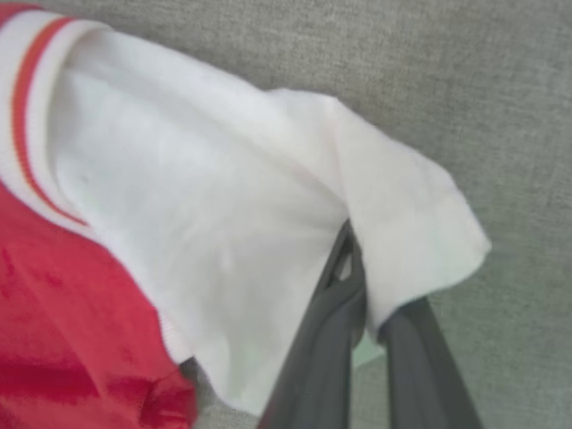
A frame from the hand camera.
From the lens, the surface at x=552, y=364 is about 123 millimeters away.
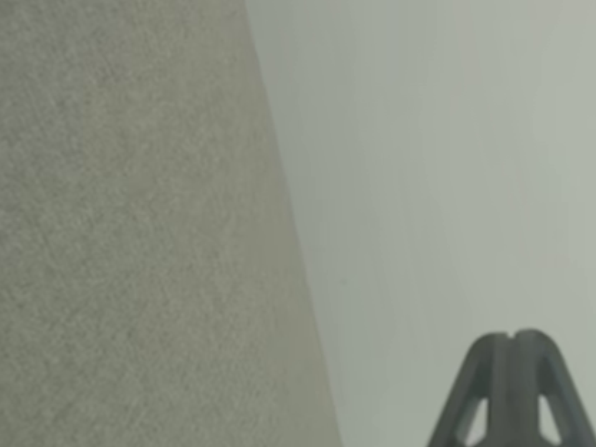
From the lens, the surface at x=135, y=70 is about 260 millimeters away.
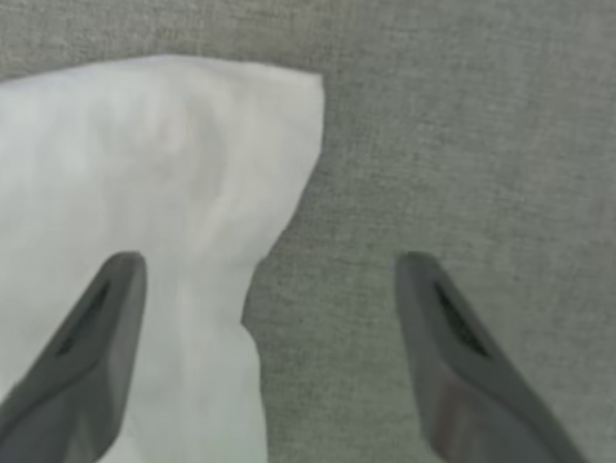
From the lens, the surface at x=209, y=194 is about 131 millimeters away.
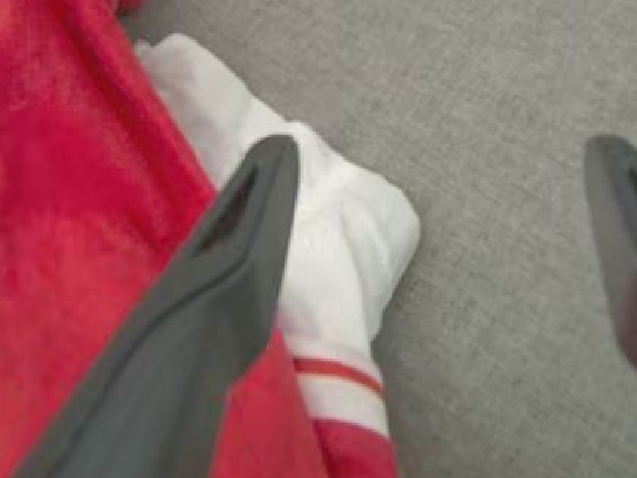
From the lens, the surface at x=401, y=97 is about 211 millimeters away.
